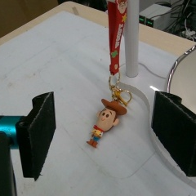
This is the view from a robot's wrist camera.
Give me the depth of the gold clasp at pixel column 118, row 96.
~0.270 m
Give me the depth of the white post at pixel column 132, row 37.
~0.247 m
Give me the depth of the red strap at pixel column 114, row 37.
~0.226 m
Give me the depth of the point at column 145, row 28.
~0.407 m
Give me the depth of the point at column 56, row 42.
~0.432 m
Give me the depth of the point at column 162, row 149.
~0.220 m
